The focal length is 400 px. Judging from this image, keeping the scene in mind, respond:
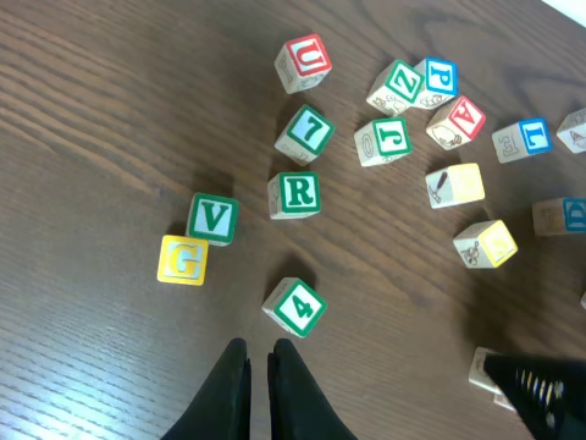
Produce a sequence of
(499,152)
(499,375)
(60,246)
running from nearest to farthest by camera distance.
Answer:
(60,246) < (499,375) < (499,152)

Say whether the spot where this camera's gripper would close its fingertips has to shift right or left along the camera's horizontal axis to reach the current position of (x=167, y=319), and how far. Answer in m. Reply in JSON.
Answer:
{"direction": "left", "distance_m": 0.079}

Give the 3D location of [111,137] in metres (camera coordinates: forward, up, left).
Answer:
(0.278, 0.060, 0.132)

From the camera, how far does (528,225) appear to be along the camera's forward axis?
1.286 ft

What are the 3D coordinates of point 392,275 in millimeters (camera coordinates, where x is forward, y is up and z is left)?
(338, -46, -82)

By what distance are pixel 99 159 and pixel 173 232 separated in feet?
0.246

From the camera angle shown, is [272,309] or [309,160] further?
[309,160]

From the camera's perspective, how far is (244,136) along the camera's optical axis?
12.26 inches

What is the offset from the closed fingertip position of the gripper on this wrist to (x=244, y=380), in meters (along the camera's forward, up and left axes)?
(-0.013, 0.000, 0.000)

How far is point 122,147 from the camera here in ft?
0.917

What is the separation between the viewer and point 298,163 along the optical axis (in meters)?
0.320

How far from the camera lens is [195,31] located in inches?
12.20

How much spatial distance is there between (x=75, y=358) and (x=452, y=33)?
427 millimetres

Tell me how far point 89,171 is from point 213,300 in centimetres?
12.8

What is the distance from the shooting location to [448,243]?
36.0cm

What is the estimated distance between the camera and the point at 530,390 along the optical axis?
28.8 centimetres

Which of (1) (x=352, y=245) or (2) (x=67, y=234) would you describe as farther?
(1) (x=352, y=245)

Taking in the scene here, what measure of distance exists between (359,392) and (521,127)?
26.7cm

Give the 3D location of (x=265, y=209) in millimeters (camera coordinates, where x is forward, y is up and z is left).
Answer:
(309, 8, 22)

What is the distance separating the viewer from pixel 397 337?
332 mm

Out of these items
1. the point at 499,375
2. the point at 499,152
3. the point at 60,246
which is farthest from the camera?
the point at 499,152

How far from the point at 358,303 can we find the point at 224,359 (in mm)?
258

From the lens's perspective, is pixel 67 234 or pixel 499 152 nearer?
pixel 67 234

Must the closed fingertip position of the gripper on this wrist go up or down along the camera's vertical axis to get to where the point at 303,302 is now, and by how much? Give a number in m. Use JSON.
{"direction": "down", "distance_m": 0.024}

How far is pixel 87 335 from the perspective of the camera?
0.256 m

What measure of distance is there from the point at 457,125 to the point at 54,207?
31.9cm

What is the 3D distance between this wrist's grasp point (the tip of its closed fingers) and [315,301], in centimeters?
19.0
